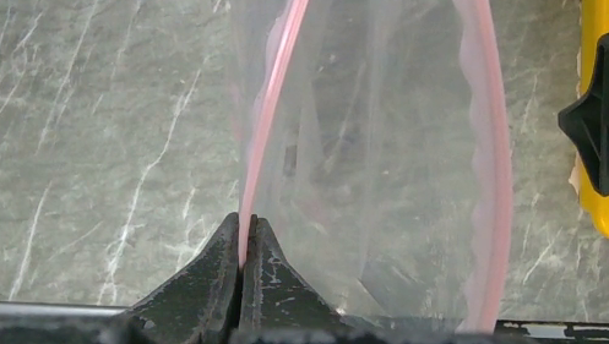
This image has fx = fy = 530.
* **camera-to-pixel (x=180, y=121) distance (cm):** 43.9
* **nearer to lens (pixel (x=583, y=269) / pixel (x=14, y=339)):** pixel (x=14, y=339)
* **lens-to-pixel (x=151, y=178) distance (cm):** 44.2
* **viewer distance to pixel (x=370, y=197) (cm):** 43.7
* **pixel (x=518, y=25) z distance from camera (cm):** 42.5
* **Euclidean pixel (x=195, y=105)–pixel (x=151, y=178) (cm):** 7.2
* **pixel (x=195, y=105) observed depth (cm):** 43.8
